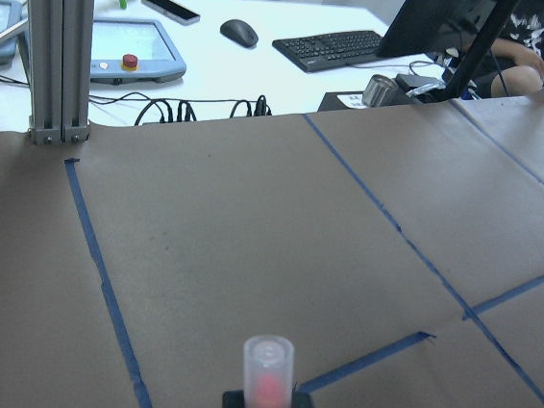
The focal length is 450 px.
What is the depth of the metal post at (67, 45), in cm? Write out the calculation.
Physical size: about 6.1 cm
Edge pixels: (30, 45), (90, 45)
Apparent size = 90 - 30 = 60 px
Depth = focal length * physical size / apparent size = 450 * 6.1 / 60 = 45.8 cm
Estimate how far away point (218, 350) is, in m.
0.437
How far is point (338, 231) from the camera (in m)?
0.629
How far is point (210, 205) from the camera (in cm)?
60.5
